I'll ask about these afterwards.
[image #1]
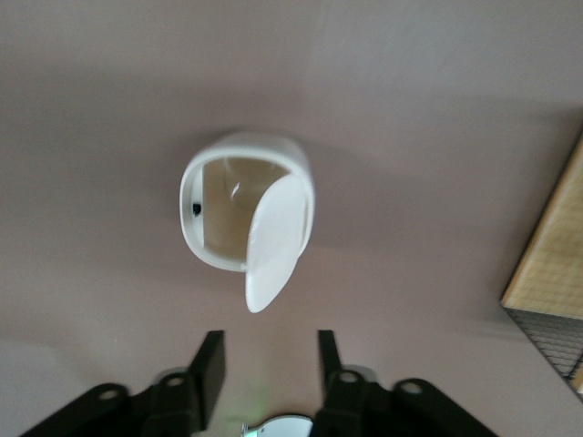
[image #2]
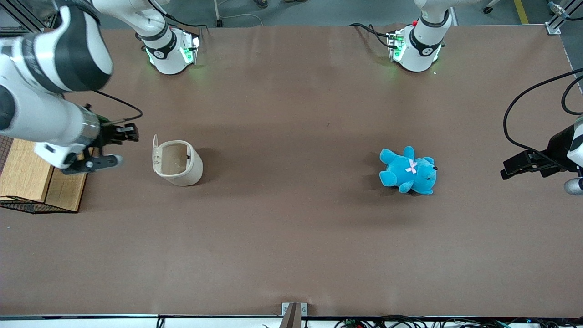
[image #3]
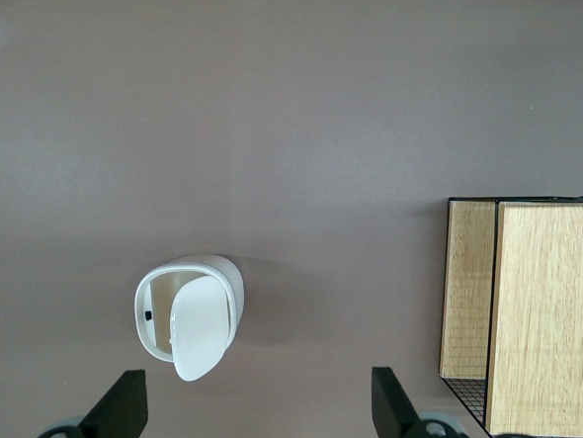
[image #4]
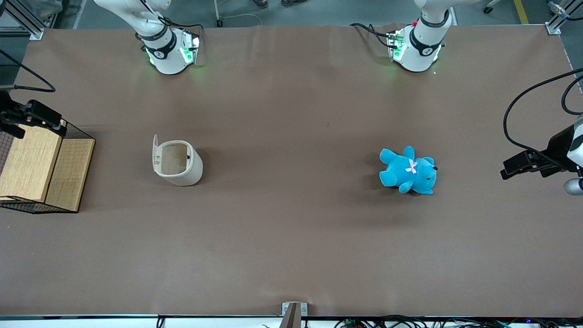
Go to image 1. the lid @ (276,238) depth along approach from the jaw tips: 16 centimeters
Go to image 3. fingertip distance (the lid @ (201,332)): 30 centimeters
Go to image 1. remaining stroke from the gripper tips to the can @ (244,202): 32 centimeters
